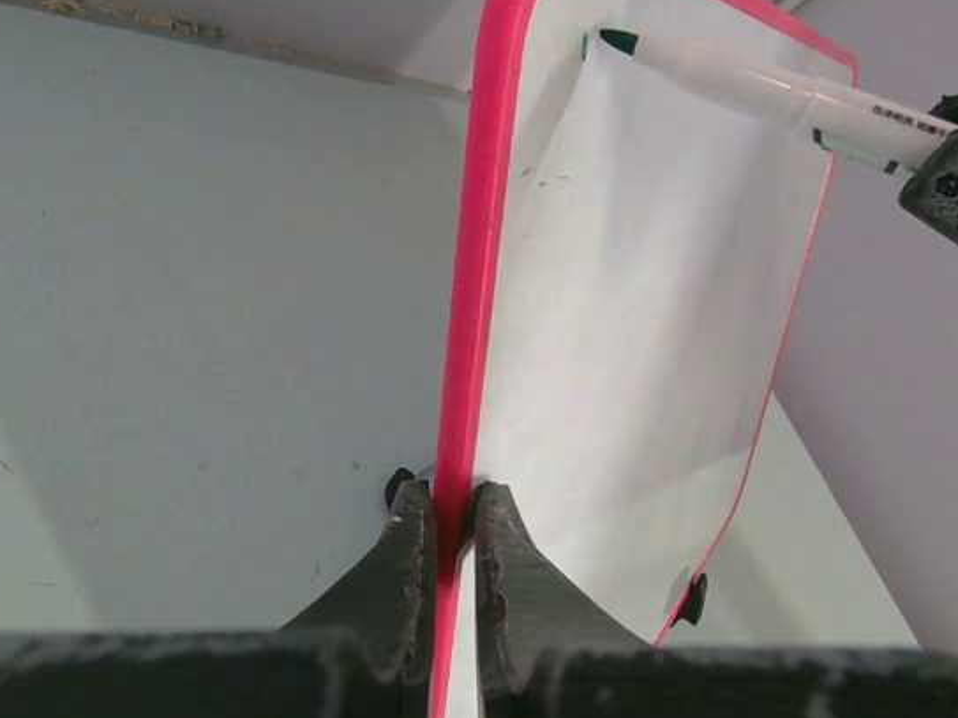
end effector tip to the marker at pixel x=868, y=129 distance:
9.6 centimeters
